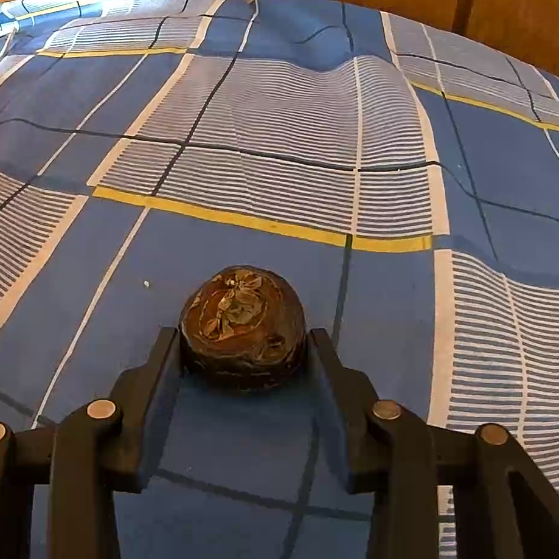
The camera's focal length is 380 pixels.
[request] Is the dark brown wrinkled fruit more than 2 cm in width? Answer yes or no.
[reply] Yes
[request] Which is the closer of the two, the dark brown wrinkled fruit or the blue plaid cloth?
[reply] The dark brown wrinkled fruit, by the look of it.
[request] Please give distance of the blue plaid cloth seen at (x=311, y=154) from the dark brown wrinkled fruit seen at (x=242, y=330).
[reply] It comes to 11.7 cm.
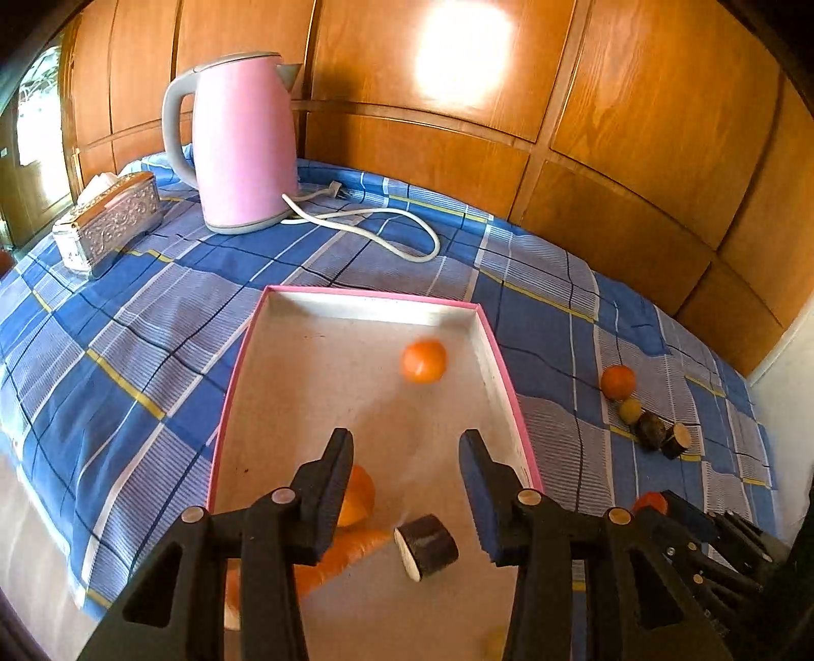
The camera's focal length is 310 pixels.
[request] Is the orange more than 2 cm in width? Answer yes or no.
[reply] Yes
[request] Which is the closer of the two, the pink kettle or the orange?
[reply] The orange, by the look of it.
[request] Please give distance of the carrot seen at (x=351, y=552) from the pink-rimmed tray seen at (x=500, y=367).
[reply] It comes to 16.5 cm.
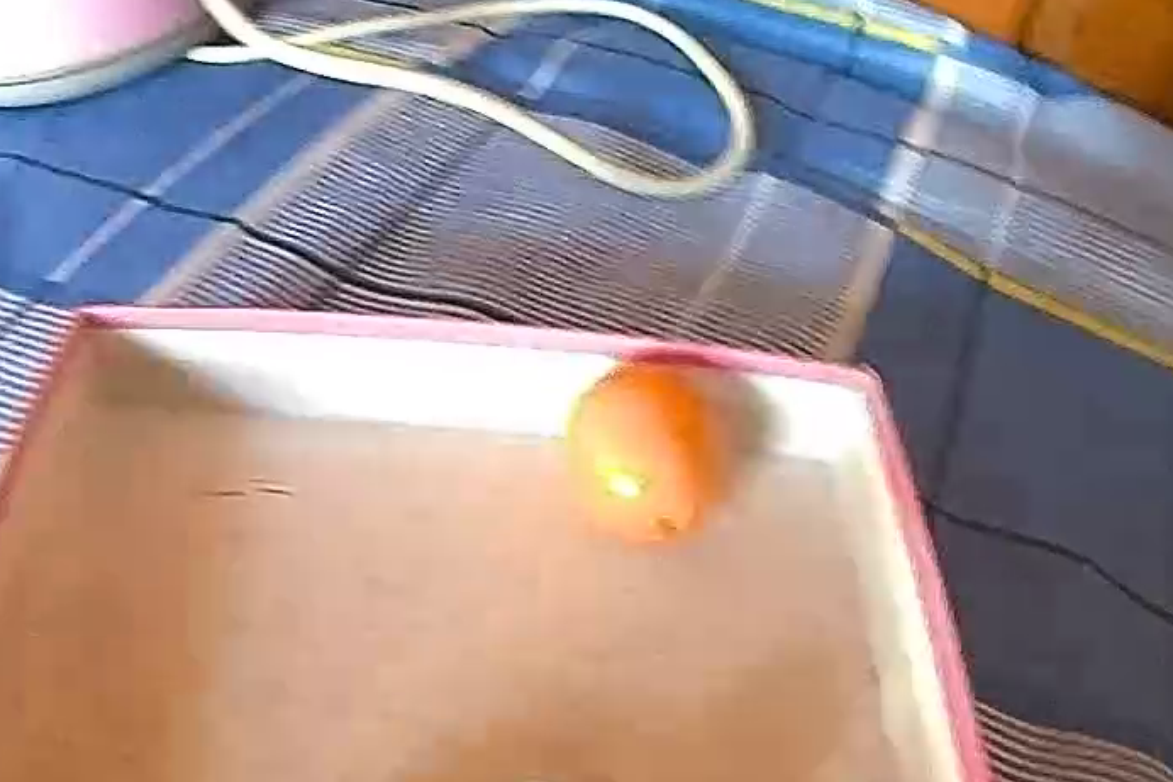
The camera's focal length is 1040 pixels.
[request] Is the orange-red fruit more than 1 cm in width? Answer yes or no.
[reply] Yes
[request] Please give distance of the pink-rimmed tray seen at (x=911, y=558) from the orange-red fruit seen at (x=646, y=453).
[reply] It comes to 5.8 cm.
